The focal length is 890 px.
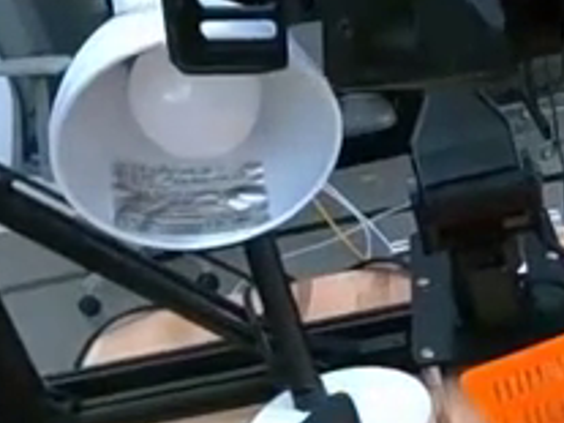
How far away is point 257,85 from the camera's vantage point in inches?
16.99

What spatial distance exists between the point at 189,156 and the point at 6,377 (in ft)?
1.01

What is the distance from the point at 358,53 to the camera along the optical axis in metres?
0.24

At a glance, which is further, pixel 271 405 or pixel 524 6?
pixel 271 405

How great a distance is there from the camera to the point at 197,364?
2.309ft

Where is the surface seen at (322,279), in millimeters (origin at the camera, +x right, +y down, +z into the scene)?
(39, 62, 807)

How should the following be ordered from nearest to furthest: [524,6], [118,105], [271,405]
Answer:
1. [524,6]
2. [118,105]
3. [271,405]

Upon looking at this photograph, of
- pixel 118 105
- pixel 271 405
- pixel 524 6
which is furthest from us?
pixel 271 405

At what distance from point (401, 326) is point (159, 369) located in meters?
0.19

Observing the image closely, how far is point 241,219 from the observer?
470mm

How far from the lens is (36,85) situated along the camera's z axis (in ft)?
8.66

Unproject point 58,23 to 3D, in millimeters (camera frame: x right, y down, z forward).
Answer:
(-668, -573, 2940)

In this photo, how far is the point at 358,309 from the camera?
0.74 metres

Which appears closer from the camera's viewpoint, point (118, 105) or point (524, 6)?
point (524, 6)

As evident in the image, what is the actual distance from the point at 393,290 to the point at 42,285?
2.48m

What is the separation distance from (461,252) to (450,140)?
0.08 meters

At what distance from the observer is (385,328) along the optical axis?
673 mm

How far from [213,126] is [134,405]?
313mm

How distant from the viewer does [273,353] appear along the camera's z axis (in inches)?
24.35

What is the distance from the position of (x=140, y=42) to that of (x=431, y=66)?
0.20 m

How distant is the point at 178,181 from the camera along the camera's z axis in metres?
0.46

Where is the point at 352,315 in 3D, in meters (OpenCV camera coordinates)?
(0.058, 0.083, 0.702)
